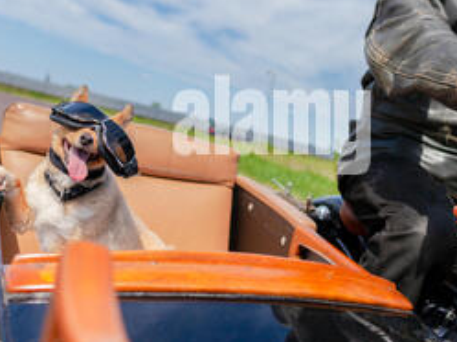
Tell me which of pixel 423,206 and the orange sidecar trim at 219,278 sits nearer to the lens.
orange sidecar trim at 219,278
i need the depth for pixel 267,285
(Unit: centimeters) Leave out the unit.
115.4
What depth would a depth sensor at the camera report for pixel 211,306, in centimeters? Leave out the unit.
109.9
Give me the range from the camera to pixel 10,149. (Unit: centimeters) Leave out the unit.
248.3
need distance pixel 423,206 to the orange sidecar trim at 219,278
(Unit: centimeters) Leave out the unit.
62.5
how far away is pixel 267,285 from pixel 10,149
(Unit: centimeters) Leave out the unit.
166.2
